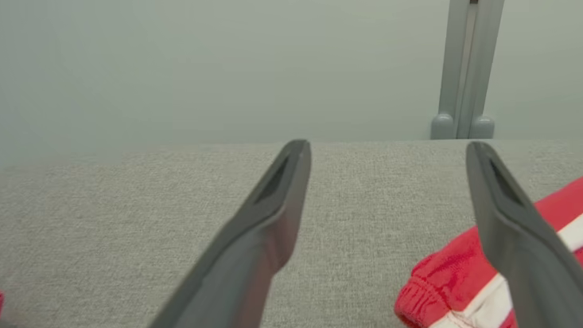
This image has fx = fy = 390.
Input: How far back is the spot at pixel 530,60 relative to the spot at pixel 321,233, as seen by the camera? Spell it out.
Output: Thirty centimetres.
Input: So is the spot at pixel 96,208 further from the camera than 80 centimetres, would you say?
Output: No.
Input: Give the depth of the spot at pixel 345,318 relative to the camera. Spell it out.
Output: Twenty centimetres.
Input: Camera-to-spot at pixel 71,240 range? Spell it out.
Output: Twenty-eight centimetres.
Input: How far is the spot at pixel 96,208 to the spot at pixel 71,240? Spell it out.
Output: Three centimetres.
Input: Checking: how far is the spot at pixel 188,233 from my camera right now? Spell it out.
Output: Twenty-seven centimetres.
Input: What's the distance between the spot at pixel 188,233 and the spot at pixel 530,60? Spell it out.
Output: Fifty-six centimetres.
